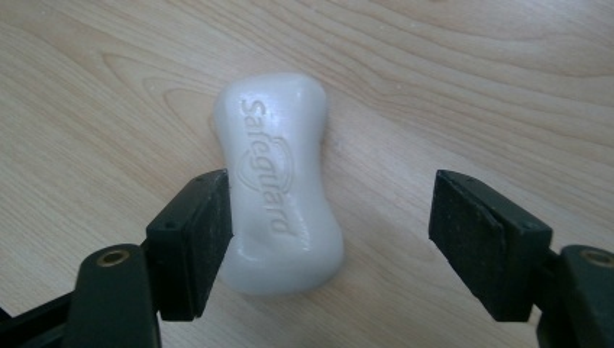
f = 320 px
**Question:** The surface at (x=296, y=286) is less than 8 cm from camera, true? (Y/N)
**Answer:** N.

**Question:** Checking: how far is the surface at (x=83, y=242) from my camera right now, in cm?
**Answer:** Around 15.2 cm.

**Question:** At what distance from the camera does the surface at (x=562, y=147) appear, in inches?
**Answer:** Around 5.6 in.

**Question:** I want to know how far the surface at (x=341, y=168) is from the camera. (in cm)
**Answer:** Around 15.0 cm.

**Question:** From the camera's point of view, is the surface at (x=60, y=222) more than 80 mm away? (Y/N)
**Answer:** Y.

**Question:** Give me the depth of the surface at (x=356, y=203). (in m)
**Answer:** Around 0.145 m.

